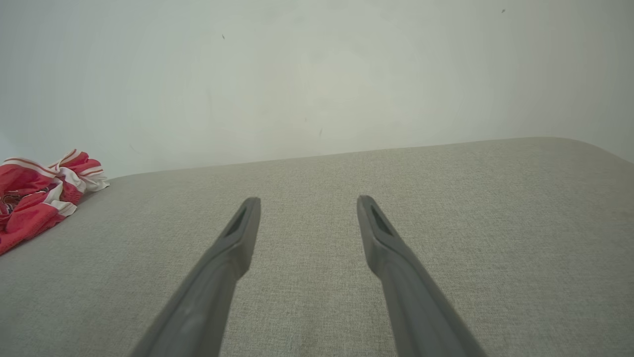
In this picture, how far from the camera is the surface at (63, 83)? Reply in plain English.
In this image, the depth of the surface at (63, 83) is roughly 662 mm.

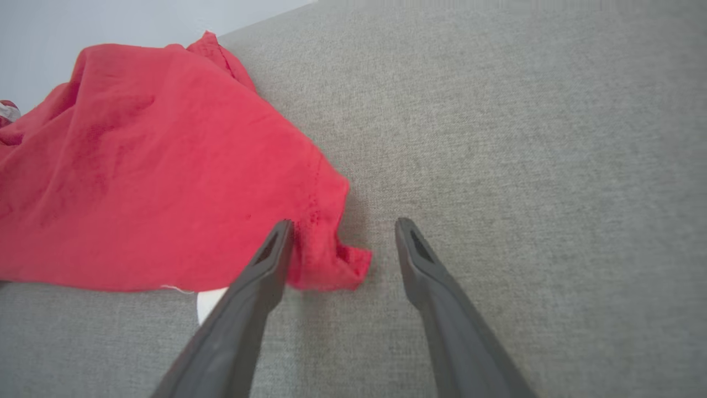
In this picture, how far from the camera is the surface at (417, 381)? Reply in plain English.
In this image, the depth of the surface at (417, 381) is roughly 90 mm.

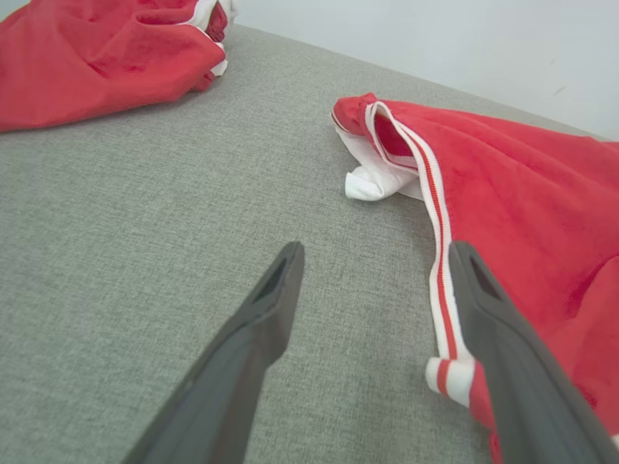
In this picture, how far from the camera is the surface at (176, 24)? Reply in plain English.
In this image, the depth of the surface at (176, 24) is roughly 270 mm.

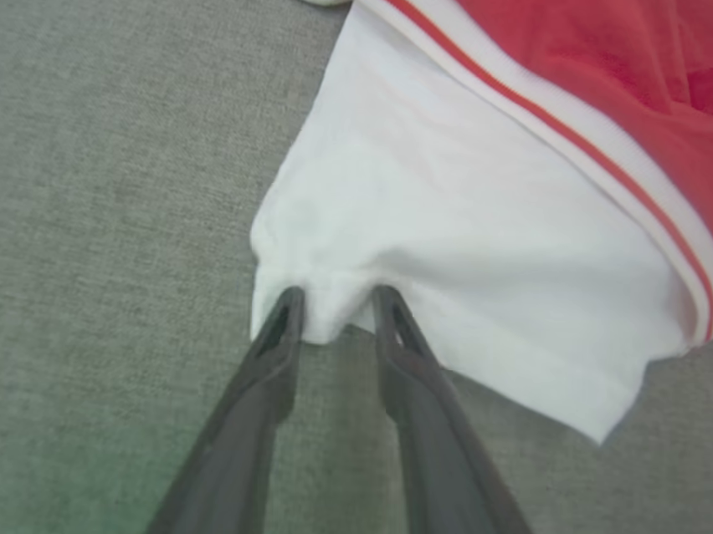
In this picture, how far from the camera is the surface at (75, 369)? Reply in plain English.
In this image, the depth of the surface at (75, 369) is roughly 86 mm.

